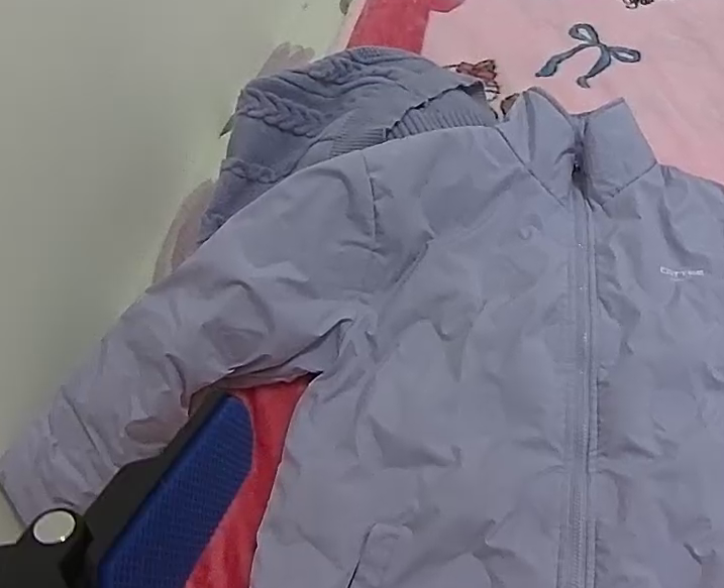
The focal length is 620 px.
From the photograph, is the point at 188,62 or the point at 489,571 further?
the point at 188,62

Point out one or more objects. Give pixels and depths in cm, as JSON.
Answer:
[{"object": "bed", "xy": [719, 29], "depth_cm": 85.8}]

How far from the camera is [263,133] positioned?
0.71 m

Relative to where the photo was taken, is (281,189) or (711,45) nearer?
(281,189)

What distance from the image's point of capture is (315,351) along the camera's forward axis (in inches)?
23.84

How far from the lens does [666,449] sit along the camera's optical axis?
1.527 ft

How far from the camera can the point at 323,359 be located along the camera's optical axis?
1.983ft

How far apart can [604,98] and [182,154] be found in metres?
0.63

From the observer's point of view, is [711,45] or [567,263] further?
[711,45]

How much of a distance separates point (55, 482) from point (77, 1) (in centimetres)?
52.5

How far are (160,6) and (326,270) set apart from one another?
484 millimetres

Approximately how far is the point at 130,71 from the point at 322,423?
0.52 metres

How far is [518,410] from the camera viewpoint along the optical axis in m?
0.52

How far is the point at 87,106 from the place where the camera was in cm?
68.5

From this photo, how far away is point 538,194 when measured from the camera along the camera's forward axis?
2.116ft

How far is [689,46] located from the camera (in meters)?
0.84

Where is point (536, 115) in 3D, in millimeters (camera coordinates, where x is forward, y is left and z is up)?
(660, -193, 201)

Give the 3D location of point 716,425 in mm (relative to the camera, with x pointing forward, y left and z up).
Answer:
(468, -299, -122)
